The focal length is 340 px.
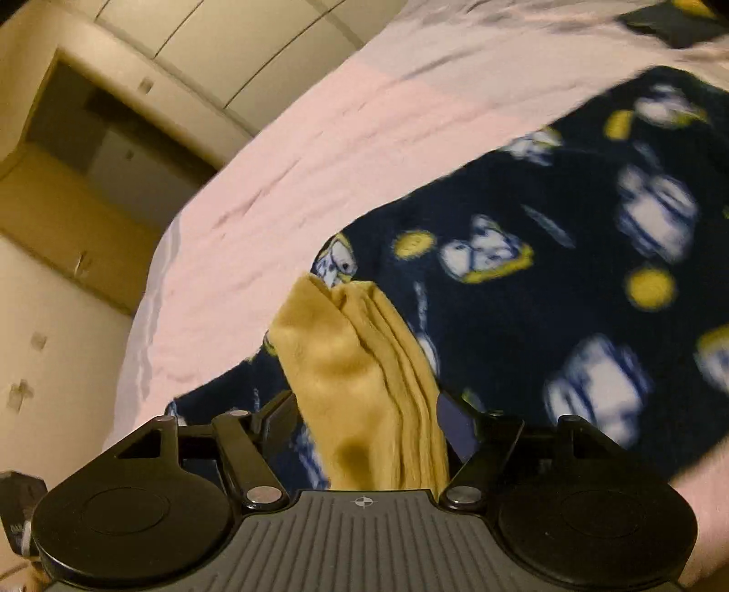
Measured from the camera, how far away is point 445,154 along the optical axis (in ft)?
1.08

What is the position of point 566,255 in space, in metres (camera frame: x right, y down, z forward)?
(0.114, -0.034, 0.161)

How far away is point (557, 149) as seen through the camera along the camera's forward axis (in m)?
0.18

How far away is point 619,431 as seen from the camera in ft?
0.38

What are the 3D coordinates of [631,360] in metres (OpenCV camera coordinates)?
(0.130, 0.020, 0.124)

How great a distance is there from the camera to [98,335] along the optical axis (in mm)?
1490

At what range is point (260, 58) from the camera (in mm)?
1348

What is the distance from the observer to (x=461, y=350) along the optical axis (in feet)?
0.62

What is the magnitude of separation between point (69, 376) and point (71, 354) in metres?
0.12

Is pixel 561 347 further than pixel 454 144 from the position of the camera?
No

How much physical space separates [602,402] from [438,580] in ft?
0.45

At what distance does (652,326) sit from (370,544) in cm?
16.1

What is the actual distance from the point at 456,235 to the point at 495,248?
0.03 metres

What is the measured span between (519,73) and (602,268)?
32.3cm

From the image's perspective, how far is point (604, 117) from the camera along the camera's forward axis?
0.16m

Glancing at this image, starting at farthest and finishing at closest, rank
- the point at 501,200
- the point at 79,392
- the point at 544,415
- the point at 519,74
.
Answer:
1. the point at 79,392
2. the point at 519,74
3. the point at 501,200
4. the point at 544,415

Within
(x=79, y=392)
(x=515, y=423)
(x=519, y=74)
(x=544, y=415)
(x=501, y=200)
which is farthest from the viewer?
(x=79, y=392)

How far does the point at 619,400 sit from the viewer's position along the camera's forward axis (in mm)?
122

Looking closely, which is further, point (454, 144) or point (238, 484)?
point (454, 144)

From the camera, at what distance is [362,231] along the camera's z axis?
26.6cm

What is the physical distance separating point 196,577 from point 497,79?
0.49m

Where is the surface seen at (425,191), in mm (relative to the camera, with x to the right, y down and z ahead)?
(49, -95, 240)

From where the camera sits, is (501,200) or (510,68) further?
(510,68)
